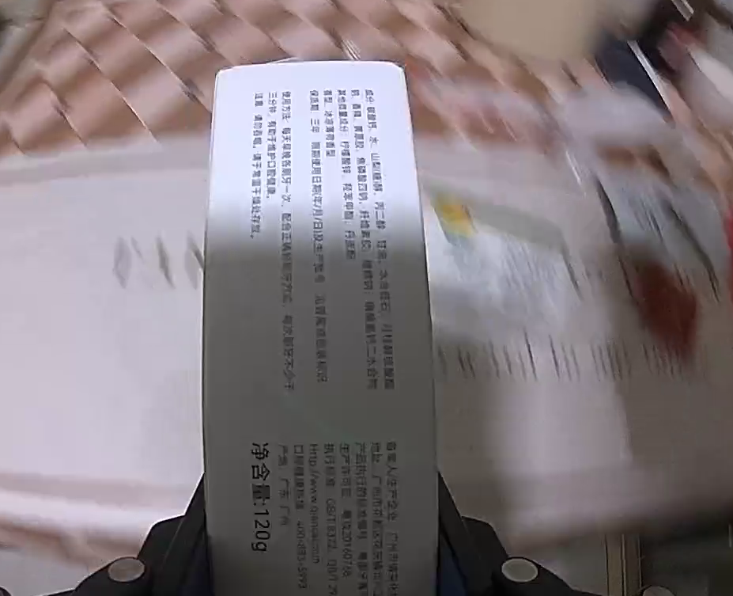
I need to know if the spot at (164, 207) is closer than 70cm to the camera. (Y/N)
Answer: Y
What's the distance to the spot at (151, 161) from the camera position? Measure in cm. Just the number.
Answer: 36
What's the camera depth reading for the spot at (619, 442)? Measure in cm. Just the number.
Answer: 28
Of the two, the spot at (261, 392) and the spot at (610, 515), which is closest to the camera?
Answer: spot at (261, 392)
